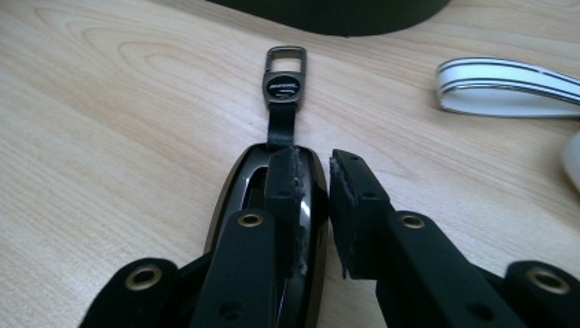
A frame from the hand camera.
Prompt: Depth to the spot at pixel column 201, row 226, please. Give it in inches. Number only.
Response: 4.6

Prompt: Estimate how far from the lens the spot at pixel column 34, row 51 is. Give it in inches. Number only.
Response: 6.8

Prompt: whether the spot at pixel column 307, row 81 is farther from the viewer than the spot at pixel column 504, row 209
Write 1 for yes and 0 for no.
Response: 1

Prompt: What's the depth of the spot at pixel column 335, row 56 in this frame? Give it in inches. Number only.
Response: 6.3

Prompt: Need the closer of the spot at pixel column 328, row 59 and the spot at pixel column 484, row 239 to the camera.
Response: spot at pixel column 484, row 239

